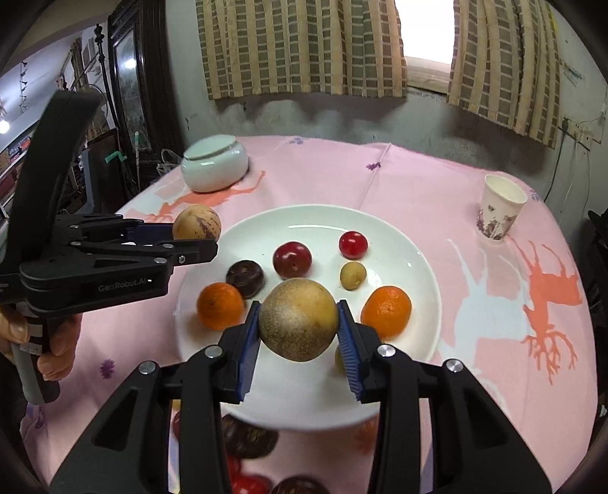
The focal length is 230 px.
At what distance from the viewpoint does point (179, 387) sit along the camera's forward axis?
58 mm

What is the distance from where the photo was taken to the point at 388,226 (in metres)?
0.261

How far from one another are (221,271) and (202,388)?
0.216 meters

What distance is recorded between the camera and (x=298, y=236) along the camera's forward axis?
29.3 centimetres

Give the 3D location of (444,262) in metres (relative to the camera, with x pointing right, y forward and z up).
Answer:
(0.176, 0.248, -0.017)

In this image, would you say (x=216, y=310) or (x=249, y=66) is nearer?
(x=216, y=310)

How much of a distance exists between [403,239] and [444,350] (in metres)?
0.129

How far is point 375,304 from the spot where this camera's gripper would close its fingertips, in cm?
7.7

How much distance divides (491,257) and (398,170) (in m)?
0.235

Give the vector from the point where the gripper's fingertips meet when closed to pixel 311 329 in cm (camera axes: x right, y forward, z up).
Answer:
(0.4, -3.0, 0.0)

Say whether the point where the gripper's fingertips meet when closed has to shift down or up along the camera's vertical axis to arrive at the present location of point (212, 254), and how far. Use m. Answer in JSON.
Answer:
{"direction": "up", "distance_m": 0.032}

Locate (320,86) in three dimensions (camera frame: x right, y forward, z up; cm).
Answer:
(7.3, 73.7, 61.6)

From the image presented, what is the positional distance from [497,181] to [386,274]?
224 millimetres

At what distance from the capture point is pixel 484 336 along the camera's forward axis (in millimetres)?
172

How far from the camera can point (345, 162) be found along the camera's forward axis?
1.432 ft

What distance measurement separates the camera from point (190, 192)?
438mm

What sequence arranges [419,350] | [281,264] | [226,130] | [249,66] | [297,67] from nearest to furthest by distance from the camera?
[419,350] → [281,264] → [297,67] → [249,66] → [226,130]

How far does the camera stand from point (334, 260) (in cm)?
26.6

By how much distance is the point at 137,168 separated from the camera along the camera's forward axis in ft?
4.050

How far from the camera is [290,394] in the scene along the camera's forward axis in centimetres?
16.5

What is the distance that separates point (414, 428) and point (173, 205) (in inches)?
18.58

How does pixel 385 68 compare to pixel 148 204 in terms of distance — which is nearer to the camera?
pixel 148 204

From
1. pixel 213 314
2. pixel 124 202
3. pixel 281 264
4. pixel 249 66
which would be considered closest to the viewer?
pixel 213 314

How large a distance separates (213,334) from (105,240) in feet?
0.437

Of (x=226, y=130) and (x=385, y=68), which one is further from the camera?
(x=226, y=130)

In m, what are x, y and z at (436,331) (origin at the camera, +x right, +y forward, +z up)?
(0.112, 0.162, -0.069)

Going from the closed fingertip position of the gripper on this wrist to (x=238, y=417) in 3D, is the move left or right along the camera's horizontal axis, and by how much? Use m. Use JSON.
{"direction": "left", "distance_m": 0.045}
